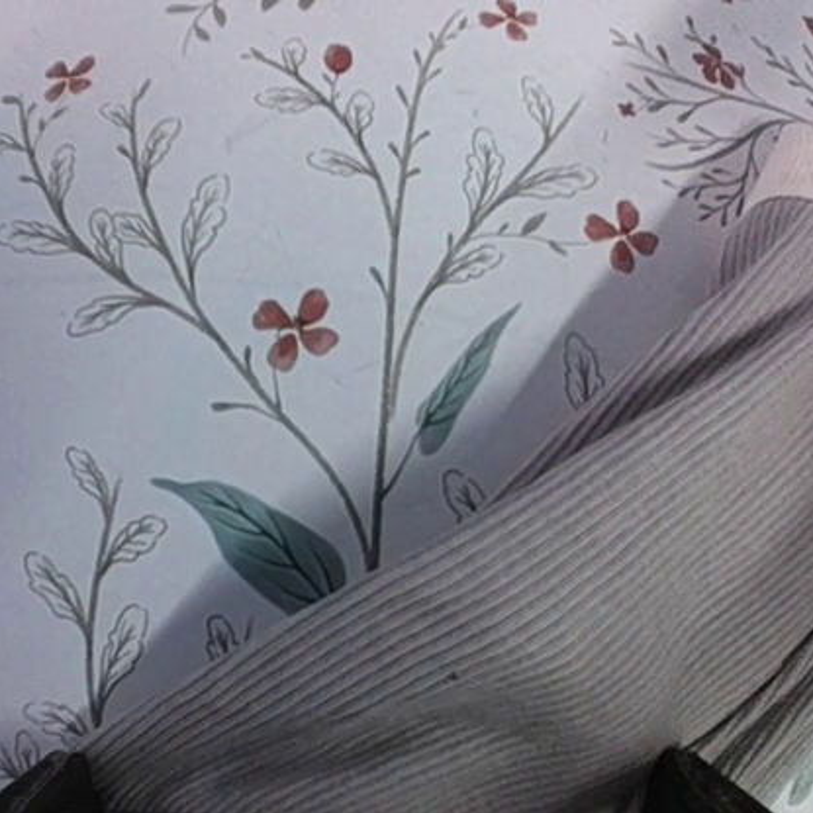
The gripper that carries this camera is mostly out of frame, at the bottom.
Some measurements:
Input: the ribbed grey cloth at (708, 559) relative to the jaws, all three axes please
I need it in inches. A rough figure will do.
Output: right by 2; up by 2; forward by 0
